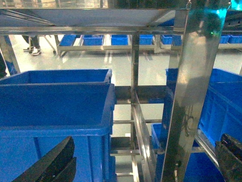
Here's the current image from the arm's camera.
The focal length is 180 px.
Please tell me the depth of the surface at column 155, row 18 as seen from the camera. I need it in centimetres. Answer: Approximately 28.2 cm
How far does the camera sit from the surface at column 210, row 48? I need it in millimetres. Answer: Approximately 166 mm
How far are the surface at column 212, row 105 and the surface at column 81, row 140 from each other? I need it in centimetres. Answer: Approximately 40.1 cm
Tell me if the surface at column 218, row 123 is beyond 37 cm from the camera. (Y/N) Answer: Y
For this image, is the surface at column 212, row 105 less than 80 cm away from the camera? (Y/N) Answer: Y
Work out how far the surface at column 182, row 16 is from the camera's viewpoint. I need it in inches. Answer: Approximately 6.3 in
